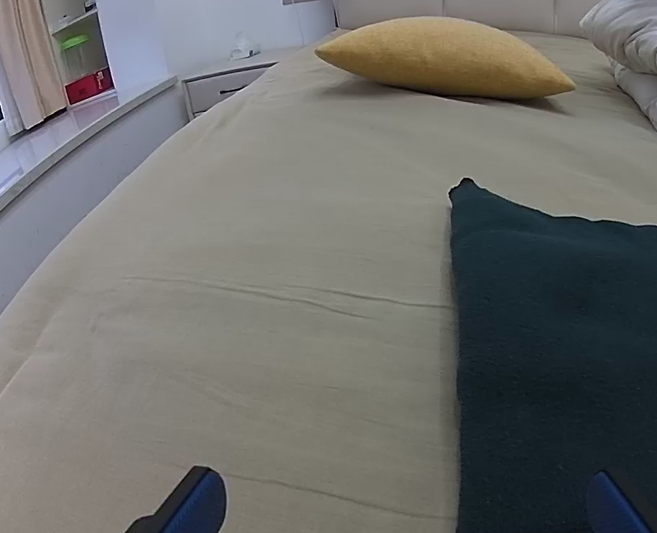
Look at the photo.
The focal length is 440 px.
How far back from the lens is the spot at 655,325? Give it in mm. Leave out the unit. 194
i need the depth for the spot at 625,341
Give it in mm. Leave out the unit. 188
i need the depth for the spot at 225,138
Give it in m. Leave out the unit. 0.617
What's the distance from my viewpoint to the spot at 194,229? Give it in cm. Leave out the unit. 40.5
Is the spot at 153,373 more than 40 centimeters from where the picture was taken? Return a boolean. False
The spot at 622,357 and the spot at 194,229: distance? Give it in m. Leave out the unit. 0.364
